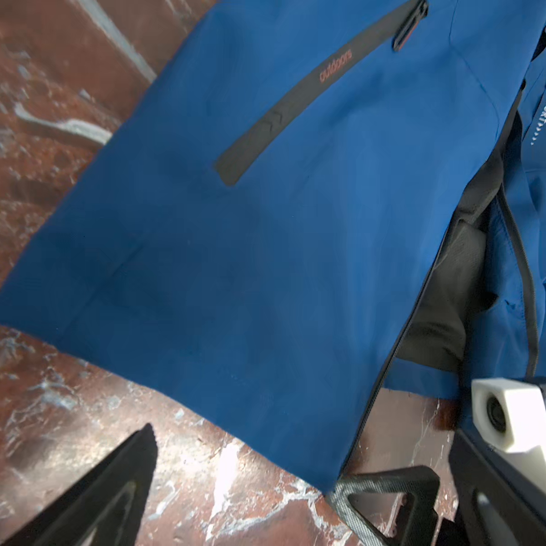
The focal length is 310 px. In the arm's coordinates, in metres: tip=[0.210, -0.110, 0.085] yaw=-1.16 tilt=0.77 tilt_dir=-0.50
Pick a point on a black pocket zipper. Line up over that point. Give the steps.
Black pocket zipper: pixel (396, 25)
Spot straight below the gripper: (215, 385)
Gap right in the image ≈ 0.118 m
Gap up in the image ≈ 0.199 m
Image right, in the arm's axes = (cos(yaw), sin(yaw)) = (cos(-1.16), sin(-1.16)) = (0.399, -0.917)
Image up, in the arm's axes = (-sin(yaw), cos(yaw)) = (0.917, 0.399)
Move = gap right × image right + gap up × image up = 0.118 × (0.399, -0.917) + 0.199 × (0.917, 0.399) = (0.230, -0.029) m
New position = tip + move = (0.210, -0.110) + (0.230, -0.029) = (0.440, -0.139) m
Length of the move = √(0.230² + (-0.029)²) = 0.232 m
Lined up before the move (within 0.02 m)? 0.232 ≥ 0.02, so no
